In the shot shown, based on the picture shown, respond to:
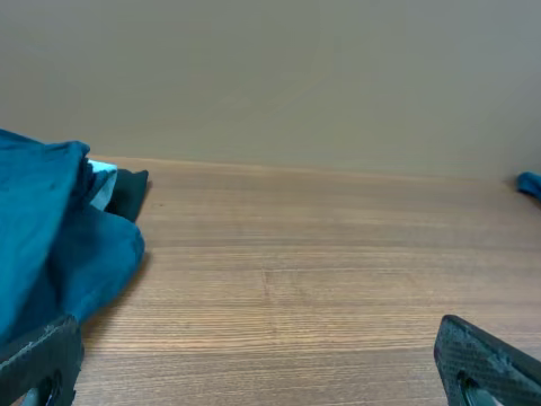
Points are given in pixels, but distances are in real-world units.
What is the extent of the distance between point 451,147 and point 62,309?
659mm

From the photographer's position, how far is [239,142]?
61.2 cm

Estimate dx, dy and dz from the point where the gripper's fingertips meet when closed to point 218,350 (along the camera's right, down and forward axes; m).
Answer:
(-0.040, 0.086, 0.201)

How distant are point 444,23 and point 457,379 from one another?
604 millimetres

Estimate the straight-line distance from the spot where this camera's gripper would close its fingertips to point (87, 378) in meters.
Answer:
0.23

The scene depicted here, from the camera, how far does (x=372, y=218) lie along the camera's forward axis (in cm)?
52.4

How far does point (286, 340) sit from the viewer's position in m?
0.32

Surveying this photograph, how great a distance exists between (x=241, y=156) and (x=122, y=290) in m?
0.34

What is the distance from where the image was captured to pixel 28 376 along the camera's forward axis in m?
0.07

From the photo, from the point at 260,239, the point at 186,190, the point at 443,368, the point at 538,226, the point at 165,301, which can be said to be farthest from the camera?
the point at 538,226

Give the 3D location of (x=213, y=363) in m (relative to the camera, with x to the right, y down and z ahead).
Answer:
(-0.045, 0.126, 0.284)

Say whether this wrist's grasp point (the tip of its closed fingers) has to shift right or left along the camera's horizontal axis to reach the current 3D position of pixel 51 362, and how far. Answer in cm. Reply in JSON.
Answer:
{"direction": "left", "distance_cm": 4.6}

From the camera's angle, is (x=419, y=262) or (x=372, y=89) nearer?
(x=419, y=262)

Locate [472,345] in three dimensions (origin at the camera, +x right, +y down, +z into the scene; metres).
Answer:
(0.044, 0.031, 0.080)

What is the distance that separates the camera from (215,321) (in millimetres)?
321

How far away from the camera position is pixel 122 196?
458mm

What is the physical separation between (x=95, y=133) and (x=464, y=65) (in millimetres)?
603

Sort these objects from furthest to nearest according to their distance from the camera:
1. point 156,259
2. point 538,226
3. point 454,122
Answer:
point 454,122, point 538,226, point 156,259

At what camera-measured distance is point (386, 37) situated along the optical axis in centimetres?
55.4

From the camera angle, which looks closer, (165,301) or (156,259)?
(165,301)

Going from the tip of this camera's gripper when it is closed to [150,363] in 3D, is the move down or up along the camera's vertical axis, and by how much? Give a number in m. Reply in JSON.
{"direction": "down", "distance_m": 0.089}

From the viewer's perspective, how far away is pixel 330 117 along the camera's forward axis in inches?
24.07

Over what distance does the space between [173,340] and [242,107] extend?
0.39m

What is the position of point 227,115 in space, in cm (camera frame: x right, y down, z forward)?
(-7.0, -14.0, 58.4)

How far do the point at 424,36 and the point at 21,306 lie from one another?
608 millimetres

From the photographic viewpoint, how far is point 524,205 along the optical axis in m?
0.65
